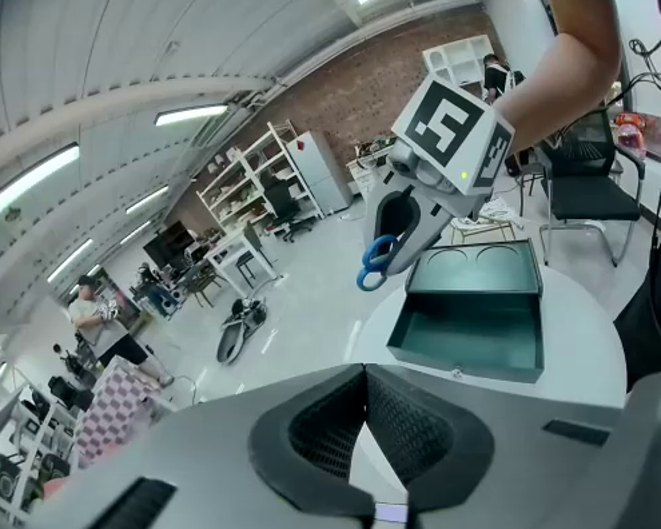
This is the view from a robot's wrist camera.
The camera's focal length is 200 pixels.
1. Would you say the scissors is behind point x=494, y=310, depth-wise, from the camera's view? True or false?
false
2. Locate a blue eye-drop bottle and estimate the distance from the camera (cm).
This photo doesn't show any blue eye-drop bottle.
3. Depth of point x=482, y=170 from the viewer?
17.6 centimeters
